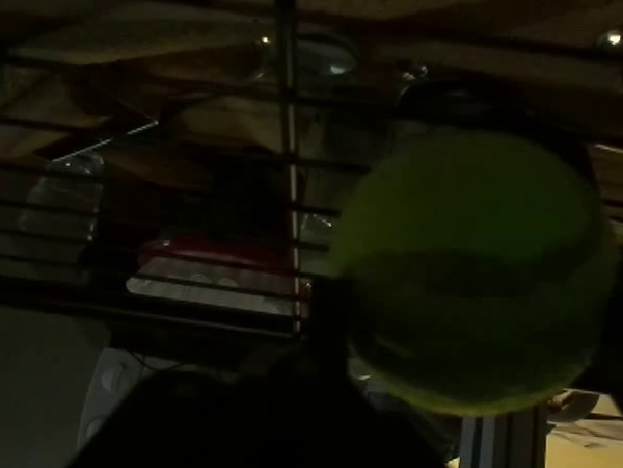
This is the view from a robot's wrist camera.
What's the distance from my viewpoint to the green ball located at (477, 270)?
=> roughly 15.0 centimeters
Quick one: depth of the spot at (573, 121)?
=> roughly 39.2 centimeters
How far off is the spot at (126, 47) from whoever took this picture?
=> roughly 36.4 centimeters
